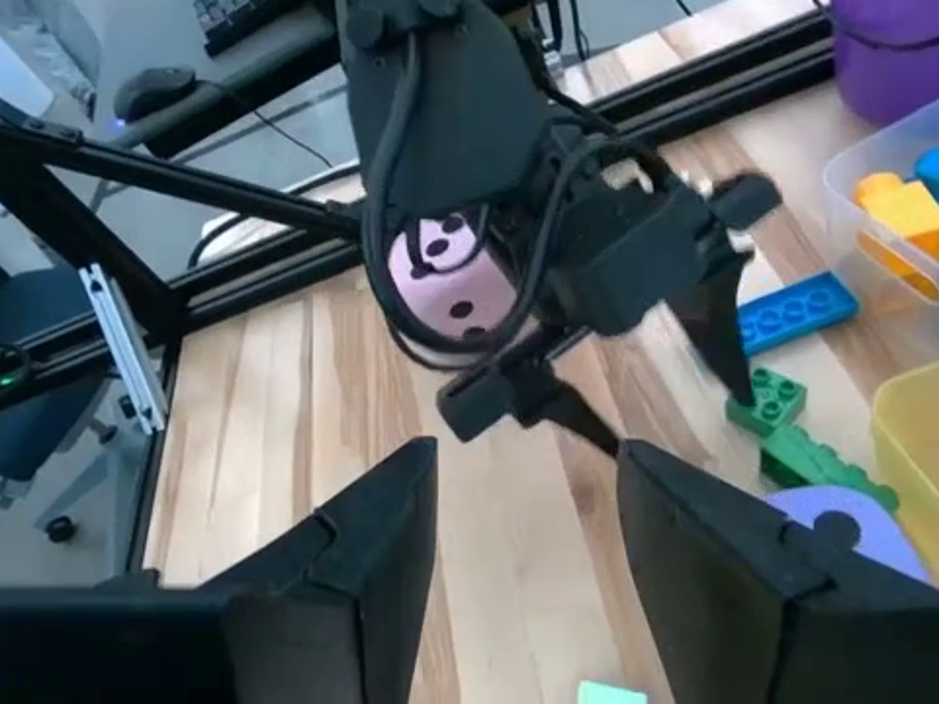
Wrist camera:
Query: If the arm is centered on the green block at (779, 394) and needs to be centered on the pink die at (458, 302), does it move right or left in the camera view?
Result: left
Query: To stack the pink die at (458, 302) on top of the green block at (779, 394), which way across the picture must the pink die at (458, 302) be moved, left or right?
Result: right
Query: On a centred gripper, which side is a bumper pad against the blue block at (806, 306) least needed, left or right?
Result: left
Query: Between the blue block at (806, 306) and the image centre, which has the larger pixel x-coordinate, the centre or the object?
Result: the object
